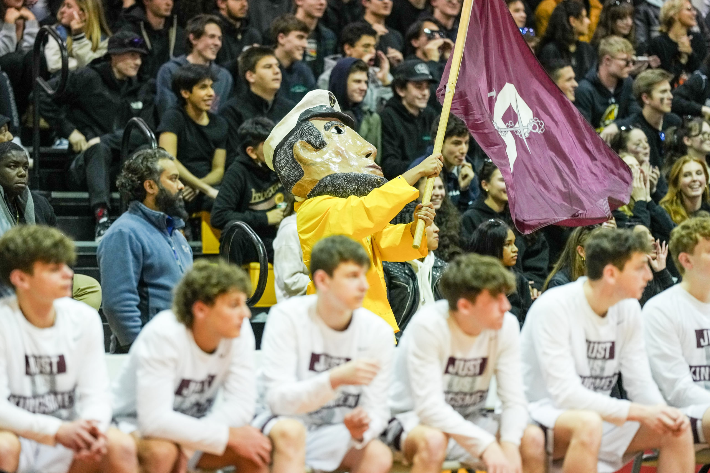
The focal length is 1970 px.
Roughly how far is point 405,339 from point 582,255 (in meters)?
3.14

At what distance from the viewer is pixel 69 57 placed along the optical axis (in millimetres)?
14305

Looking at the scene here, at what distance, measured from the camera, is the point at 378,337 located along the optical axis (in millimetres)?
7160

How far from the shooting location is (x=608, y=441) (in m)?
7.57

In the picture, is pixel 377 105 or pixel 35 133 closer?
pixel 35 133

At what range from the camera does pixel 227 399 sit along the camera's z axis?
6.97m

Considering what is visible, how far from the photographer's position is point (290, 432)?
22.2 feet

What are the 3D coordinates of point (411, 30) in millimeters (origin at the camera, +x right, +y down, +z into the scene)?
(482, -1749, 16734)

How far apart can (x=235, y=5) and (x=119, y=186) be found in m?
6.19

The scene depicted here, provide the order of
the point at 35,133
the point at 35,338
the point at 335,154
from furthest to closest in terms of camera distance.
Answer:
the point at 35,133 → the point at 335,154 → the point at 35,338

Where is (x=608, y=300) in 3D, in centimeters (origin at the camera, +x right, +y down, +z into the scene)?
(98, 25, 764)

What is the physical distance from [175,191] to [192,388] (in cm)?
279

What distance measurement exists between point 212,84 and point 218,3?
2.40 m

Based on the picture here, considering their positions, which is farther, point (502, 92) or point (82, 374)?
point (502, 92)

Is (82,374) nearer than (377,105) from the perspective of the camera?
Yes

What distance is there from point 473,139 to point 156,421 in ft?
27.4

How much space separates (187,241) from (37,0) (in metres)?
4.71

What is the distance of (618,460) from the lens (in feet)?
25.1

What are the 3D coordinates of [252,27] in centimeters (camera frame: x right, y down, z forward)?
(-84, -172, 1614)

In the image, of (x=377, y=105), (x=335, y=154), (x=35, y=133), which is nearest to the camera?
(x=335, y=154)

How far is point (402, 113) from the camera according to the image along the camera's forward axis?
47.2 feet

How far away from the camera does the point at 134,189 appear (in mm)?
9594

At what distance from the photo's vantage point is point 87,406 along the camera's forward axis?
672 cm
